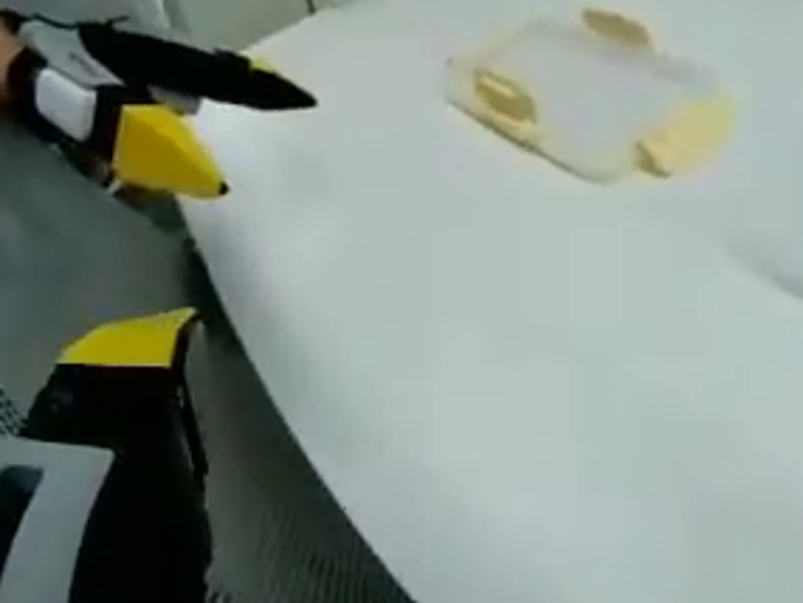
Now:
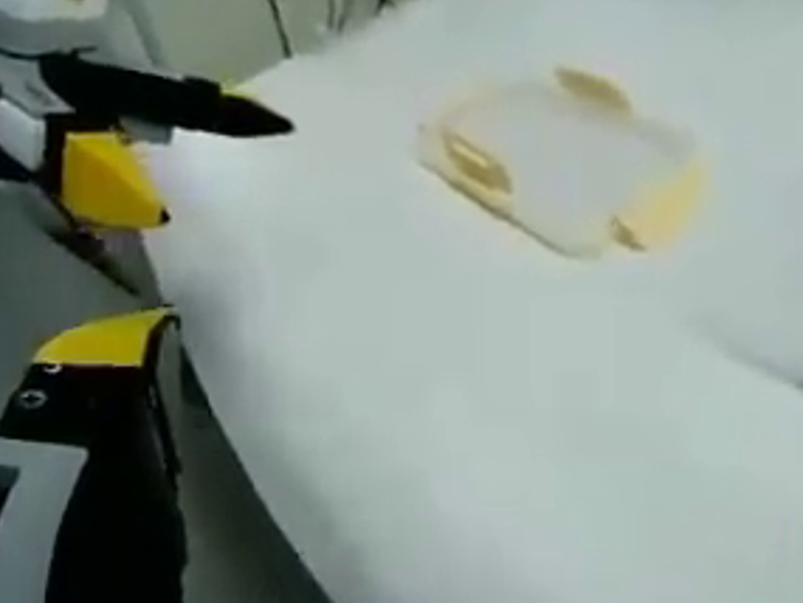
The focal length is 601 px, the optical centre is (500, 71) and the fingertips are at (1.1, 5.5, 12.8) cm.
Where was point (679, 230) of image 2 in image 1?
[702, 159]
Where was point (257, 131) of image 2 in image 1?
[283, 103]
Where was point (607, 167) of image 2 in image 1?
[631, 100]
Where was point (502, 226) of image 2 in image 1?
[528, 157]
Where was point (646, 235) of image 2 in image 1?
[670, 162]
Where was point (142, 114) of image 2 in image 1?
[173, 85]
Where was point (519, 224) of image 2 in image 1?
[544, 154]
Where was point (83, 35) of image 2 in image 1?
[121, 4]
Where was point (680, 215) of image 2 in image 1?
[703, 145]
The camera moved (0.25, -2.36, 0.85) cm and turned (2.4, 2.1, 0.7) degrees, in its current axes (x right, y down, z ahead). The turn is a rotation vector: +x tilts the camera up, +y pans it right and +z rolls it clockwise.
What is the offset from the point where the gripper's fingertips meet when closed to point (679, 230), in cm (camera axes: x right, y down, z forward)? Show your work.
Same point in image 1: (702, 159)
Lens distortion: too large to triangulate
Depth ≈ 28.7 cm
Right of the camera ≈ 9.0 cm
Down from the camera ≈ 8.0 cm
Offset = (right, down, depth) - fingertips = (9.0, 8.0, 28.7) - (1.1, 5.5, 12.8) = (7.9, 2.5, 15.9) cm
Would closing now pinch that exact spot? no
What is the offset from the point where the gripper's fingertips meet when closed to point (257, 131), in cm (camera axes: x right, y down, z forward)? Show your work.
Same point in image 1: (283, 103)
Lens distortion: too large to triangulate
Depth ≈ 29.4 cm
Right of the camera ≈ -12.6 cm
Down from the camera ≈ 3.1 cm
Offset = (right, down, depth) - fingertips = (-12.6, 3.1, 29.4) - (1.1, 5.5, 12.8) = (-13.7, -2.4, 16.6) cm
Would closing now pinch that exact spot? no
